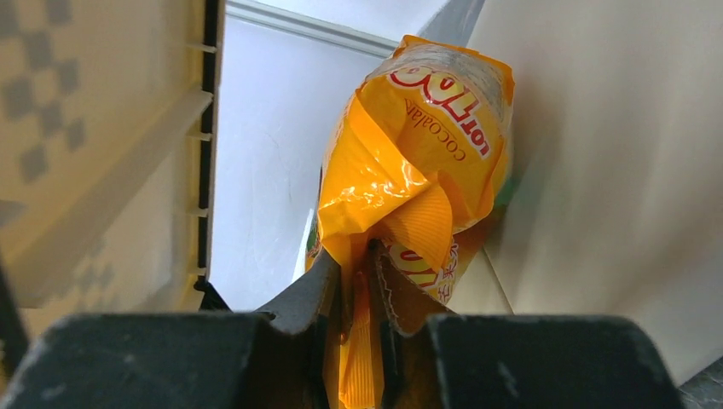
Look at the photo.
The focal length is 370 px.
> I'd like the distance from the camera to the orange candy bag seen at 418,145. I need it in inches.
about 4.9 inches
> Would you say the spot at pixel 603,105 lies more than 3 inches from where the camera is?
yes
> Which is at a greater distance from the camera, the spot at pixel 611,301 or the spot at pixel 534,283?
the spot at pixel 534,283
> Which of the spot at pixel 520,322 and the spot at pixel 698,32 is at the greater distance from the camera?
the spot at pixel 698,32
> depth of the spot at pixel 75,146
I need it in inches.
about 5.6 inches
> What's the distance between the spot at pixel 698,32 and the orange candy bag seen at 418,145? I need it in inches.
about 3.5 inches
> Tell me the distance from the viewpoint to the spot at pixel 80,187. I need it in inches.
about 6.0 inches
> distance from the spot at pixel 603,105 to the spot at pixel 534,283? I need it in inches.
about 3.0 inches
